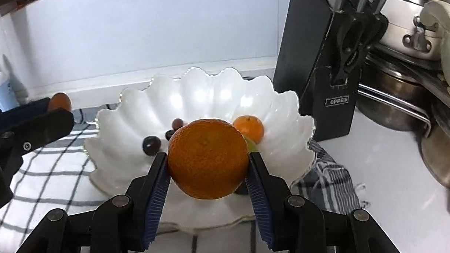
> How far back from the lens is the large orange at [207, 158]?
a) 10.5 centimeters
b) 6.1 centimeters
a) 10.5 centimeters
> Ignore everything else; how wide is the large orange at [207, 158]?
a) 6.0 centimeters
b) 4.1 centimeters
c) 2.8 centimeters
b) 4.1 centimeters
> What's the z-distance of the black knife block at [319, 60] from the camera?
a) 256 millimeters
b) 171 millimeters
a) 256 millimeters
